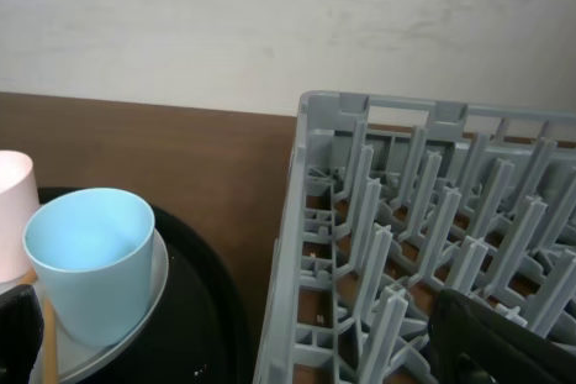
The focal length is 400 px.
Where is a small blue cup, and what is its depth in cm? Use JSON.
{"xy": [89, 231], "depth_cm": 27.8}
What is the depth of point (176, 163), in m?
0.50
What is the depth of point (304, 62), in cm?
58.3
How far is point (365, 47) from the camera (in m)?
0.56
